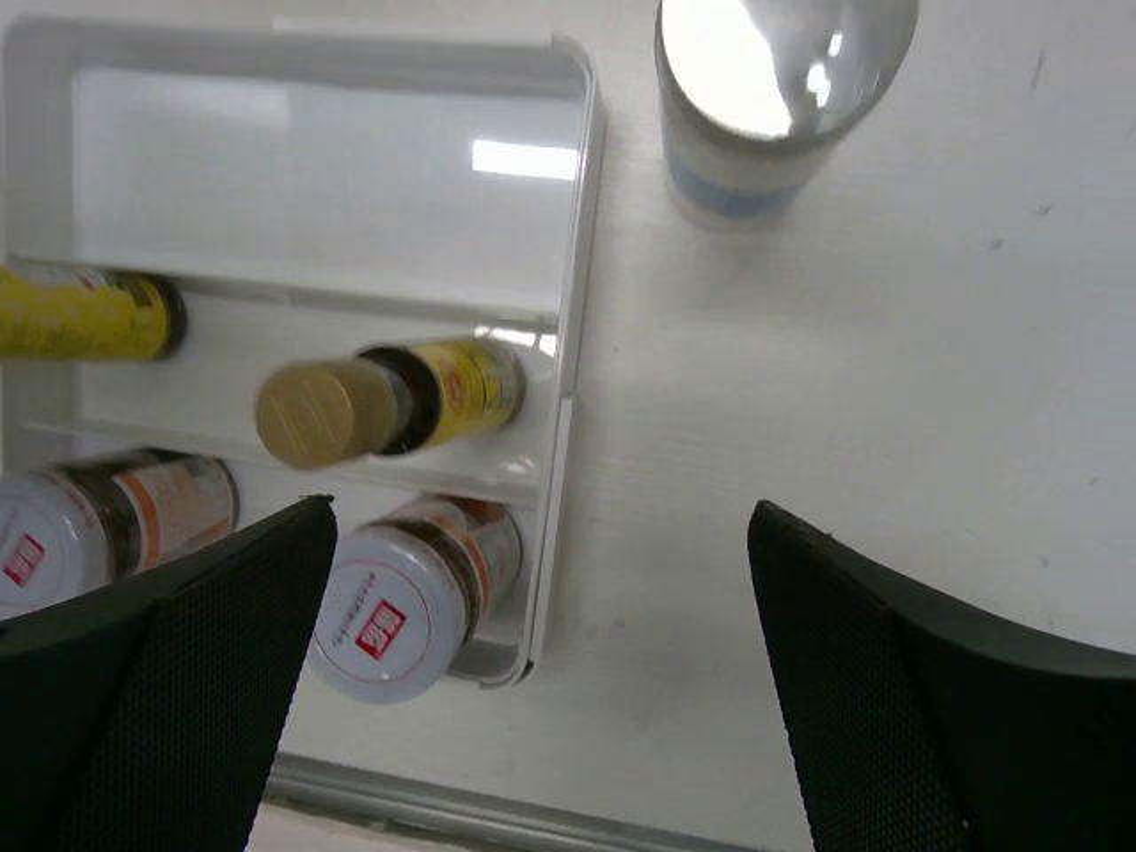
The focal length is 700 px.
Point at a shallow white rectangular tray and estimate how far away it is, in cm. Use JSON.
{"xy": [341, 194], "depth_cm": 32.3}
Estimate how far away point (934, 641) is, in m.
0.07
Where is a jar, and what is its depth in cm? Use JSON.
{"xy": [419, 575], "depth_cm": 23.7}
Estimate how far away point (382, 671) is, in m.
0.24
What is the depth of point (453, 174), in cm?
31.4
